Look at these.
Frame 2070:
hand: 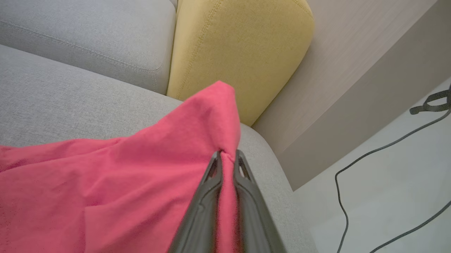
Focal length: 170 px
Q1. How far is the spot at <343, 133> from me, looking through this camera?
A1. 44.0 centimetres

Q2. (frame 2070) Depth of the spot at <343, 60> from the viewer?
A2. 38.4 centimetres

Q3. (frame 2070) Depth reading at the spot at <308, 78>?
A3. 45.9 centimetres

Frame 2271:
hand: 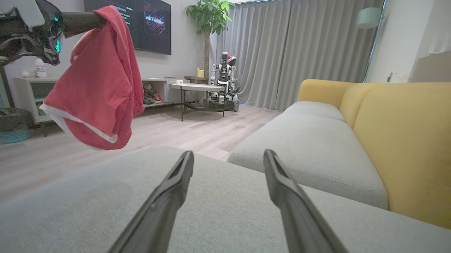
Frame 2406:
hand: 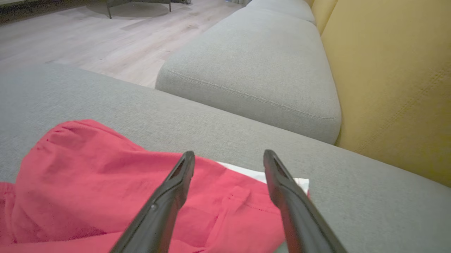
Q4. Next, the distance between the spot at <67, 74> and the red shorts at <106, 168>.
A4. 34.3 centimetres

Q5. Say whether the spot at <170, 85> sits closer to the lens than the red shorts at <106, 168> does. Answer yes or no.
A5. No

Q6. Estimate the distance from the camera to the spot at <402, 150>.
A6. 37.4 centimetres

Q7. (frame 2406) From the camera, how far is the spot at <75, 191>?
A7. 15.5 centimetres

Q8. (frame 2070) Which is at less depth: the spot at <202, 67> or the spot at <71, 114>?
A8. The spot at <71, 114>

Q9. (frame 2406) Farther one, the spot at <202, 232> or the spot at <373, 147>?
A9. The spot at <373, 147>

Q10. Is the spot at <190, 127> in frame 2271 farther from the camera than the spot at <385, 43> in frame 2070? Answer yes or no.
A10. Yes

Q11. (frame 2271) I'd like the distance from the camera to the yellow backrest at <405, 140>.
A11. 55.3 centimetres

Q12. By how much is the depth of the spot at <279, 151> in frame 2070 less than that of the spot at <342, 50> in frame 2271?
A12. 232.1 centimetres

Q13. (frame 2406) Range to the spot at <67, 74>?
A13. 37.6 centimetres

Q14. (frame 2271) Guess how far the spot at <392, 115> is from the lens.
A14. 70.4 centimetres

